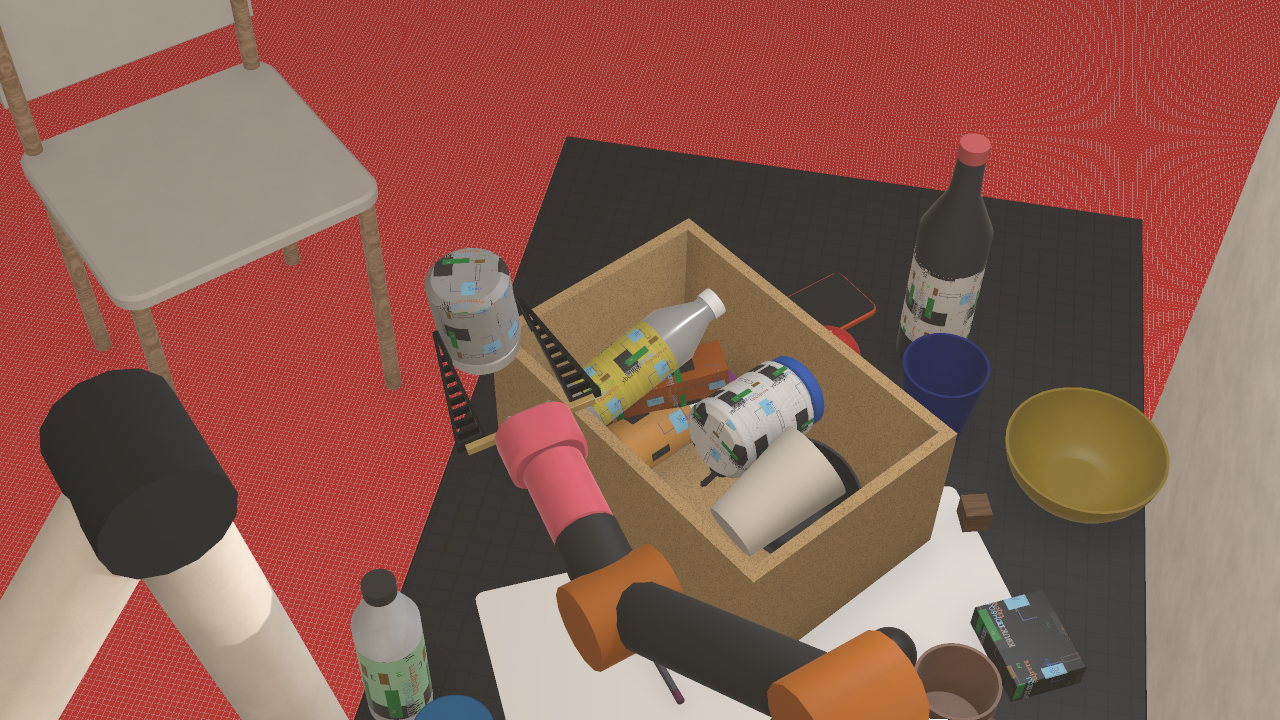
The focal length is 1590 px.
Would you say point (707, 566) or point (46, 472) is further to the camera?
point (46, 472)

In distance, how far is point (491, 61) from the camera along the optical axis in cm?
342.3

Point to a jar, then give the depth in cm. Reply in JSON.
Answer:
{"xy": [474, 309], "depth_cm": 131.3}

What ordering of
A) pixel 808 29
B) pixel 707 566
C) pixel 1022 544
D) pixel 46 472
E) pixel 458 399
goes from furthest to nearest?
pixel 808 29, pixel 46 472, pixel 1022 544, pixel 707 566, pixel 458 399

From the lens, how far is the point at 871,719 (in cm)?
96.3

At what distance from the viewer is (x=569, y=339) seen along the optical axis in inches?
64.43

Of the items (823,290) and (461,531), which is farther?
(823,290)

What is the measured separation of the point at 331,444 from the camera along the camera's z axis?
8.902 ft

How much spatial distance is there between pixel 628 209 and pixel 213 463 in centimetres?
115.2

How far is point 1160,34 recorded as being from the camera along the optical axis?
351.8 cm

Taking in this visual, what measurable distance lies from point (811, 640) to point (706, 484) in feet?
0.679

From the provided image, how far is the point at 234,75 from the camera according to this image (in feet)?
8.686

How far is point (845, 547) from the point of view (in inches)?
57.65

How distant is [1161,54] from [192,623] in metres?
3.025

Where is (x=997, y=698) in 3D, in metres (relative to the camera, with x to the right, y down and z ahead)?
(0.314, 0.297, 1.394)

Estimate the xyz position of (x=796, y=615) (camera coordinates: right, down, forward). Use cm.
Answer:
(14.6, 23.9, 148.4)

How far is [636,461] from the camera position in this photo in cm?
145.6

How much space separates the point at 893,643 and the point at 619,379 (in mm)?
603
